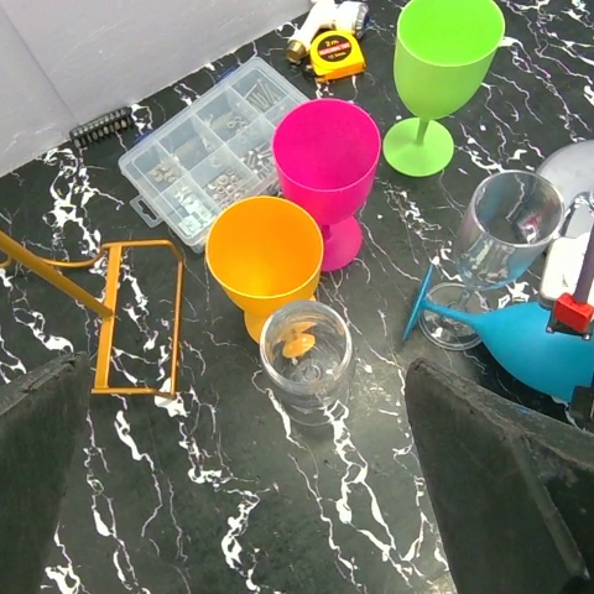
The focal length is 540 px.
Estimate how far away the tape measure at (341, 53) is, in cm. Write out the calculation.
Physical span ≈ 5.8 cm
Opposite edges: (310, 60), (360, 49)
Span in the image = √((360 - 310)² + (60 - 49)²) = 51 px
Distance from the camera = focal length × physical span / span in the image = 540 × 5.8 / 51 = 61.4 cm
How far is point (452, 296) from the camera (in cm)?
52.6
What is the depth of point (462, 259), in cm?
37.6
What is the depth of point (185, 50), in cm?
63.0
